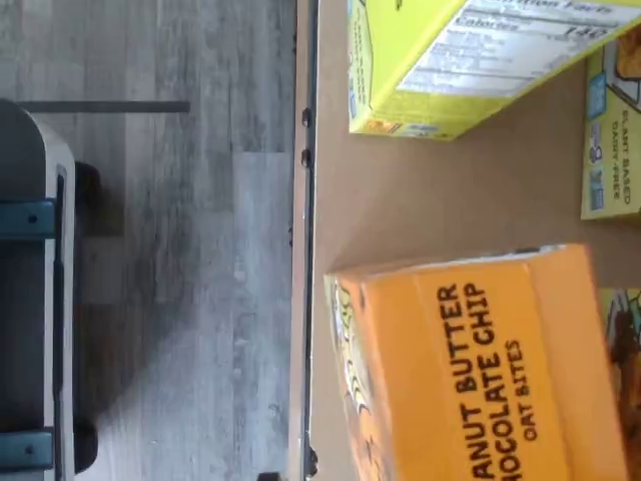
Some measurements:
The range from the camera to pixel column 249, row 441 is 98.4 centimeters.
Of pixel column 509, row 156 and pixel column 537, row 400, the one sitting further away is pixel column 509, row 156.
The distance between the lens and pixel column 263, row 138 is 101.1 centimeters.
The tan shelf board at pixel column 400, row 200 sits 27.9 centimeters from the camera.
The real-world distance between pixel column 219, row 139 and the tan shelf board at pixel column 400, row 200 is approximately 77.2 centimeters.
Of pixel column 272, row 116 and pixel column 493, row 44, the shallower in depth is pixel column 493, row 44.
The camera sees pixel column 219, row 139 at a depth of 100.3 centimeters.
